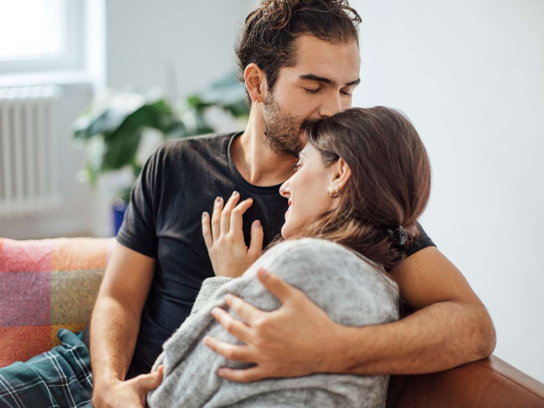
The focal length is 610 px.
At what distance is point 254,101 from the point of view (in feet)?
5.22

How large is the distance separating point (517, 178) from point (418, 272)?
1.62ft

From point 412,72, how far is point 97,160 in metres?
1.49

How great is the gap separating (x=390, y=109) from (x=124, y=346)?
2.70ft

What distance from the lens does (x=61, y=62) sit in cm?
359

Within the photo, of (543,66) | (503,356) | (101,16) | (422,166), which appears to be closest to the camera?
(422,166)

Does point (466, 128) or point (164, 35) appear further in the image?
point (164, 35)

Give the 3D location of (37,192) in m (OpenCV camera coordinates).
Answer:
(-1.34, -0.06, 3.52)

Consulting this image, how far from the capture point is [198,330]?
1055 millimetres

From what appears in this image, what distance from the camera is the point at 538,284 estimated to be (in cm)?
152

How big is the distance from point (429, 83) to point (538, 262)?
2.09 ft

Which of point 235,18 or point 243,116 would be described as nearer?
point 243,116

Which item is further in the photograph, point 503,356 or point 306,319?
point 503,356

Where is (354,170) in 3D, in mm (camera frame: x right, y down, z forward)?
(152, -62, 1134)

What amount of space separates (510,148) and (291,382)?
905mm

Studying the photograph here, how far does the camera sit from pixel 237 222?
1.41 metres

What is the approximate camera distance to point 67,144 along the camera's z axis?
3603mm

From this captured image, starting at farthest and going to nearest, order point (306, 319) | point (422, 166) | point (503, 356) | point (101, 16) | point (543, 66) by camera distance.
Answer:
point (101, 16) → point (503, 356) → point (543, 66) → point (422, 166) → point (306, 319)

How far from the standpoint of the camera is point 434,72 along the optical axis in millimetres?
1822

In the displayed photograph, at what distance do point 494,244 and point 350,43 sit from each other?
0.67 m

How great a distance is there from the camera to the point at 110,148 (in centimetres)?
272

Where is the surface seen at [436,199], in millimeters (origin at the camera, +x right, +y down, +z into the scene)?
(506, -13, 1890)

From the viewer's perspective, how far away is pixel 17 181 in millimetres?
3425
